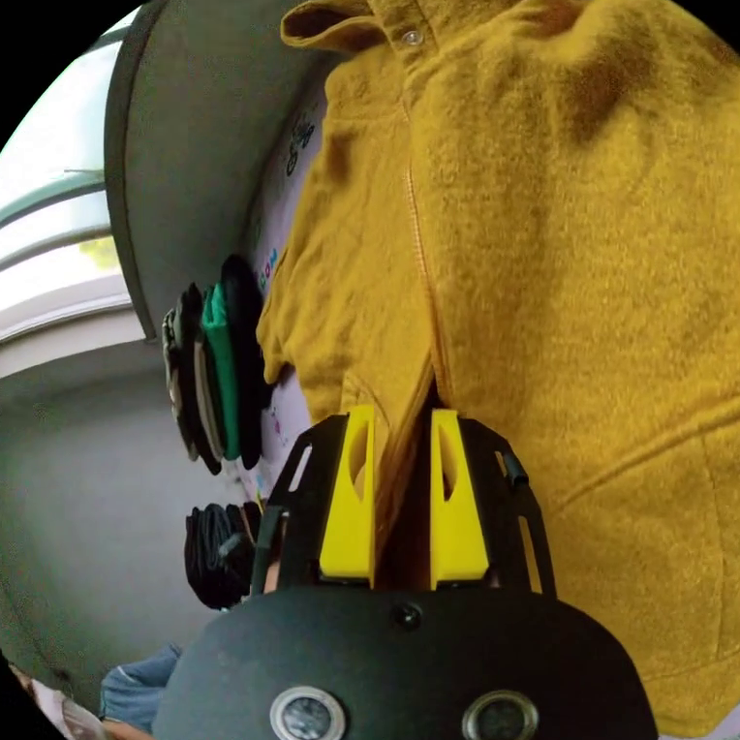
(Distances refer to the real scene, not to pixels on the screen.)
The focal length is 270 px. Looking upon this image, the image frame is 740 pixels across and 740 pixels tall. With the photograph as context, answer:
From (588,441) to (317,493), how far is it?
116mm

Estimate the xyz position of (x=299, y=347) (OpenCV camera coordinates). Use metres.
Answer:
(-0.074, -0.025, 0.282)

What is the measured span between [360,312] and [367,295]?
0.01 m

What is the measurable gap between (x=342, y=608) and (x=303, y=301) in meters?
0.29

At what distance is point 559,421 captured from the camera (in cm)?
10.5

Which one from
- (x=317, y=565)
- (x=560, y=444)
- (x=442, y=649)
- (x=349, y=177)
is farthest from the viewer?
(x=349, y=177)

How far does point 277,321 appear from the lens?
13.99 inches

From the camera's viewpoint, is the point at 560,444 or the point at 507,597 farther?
the point at 560,444

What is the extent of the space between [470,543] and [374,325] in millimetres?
164

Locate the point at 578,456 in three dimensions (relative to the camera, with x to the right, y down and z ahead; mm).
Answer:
(96, 38, 96)

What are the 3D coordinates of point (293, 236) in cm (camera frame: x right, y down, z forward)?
(-9.4, -16.1, 30.7)

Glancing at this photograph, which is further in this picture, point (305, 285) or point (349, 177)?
point (305, 285)

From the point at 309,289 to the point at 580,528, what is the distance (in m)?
0.30

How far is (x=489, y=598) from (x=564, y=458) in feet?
0.30

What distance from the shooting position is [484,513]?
0.06 meters

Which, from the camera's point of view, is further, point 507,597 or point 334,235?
point 334,235

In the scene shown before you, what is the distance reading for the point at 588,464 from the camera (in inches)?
3.60

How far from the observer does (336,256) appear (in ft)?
0.79

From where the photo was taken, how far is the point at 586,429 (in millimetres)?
95

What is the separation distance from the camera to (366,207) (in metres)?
0.20

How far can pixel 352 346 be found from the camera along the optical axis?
224mm

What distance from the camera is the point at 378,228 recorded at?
18.9 cm

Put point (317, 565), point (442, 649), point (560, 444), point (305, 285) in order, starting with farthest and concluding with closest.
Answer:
point (305, 285)
point (560, 444)
point (317, 565)
point (442, 649)
